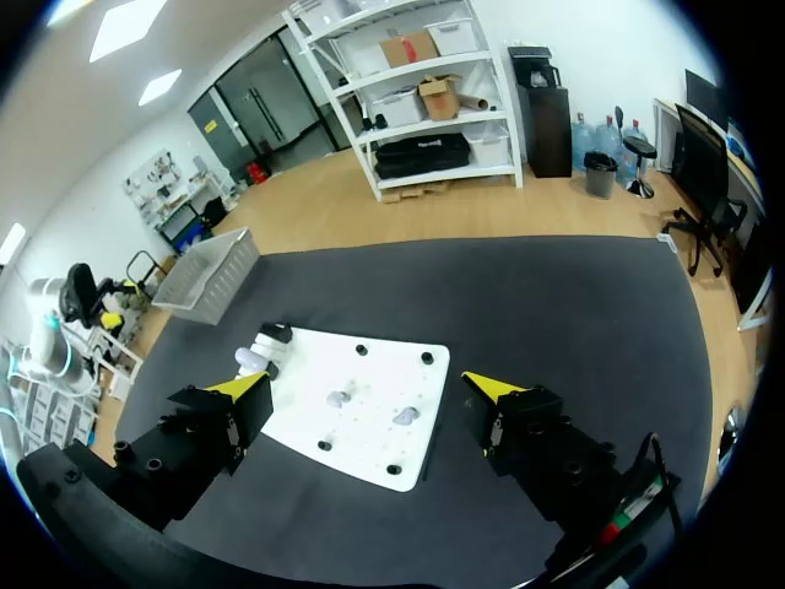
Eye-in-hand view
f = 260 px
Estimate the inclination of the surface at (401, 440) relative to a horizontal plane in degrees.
0

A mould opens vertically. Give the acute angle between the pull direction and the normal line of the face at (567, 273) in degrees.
0

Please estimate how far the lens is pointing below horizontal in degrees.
47

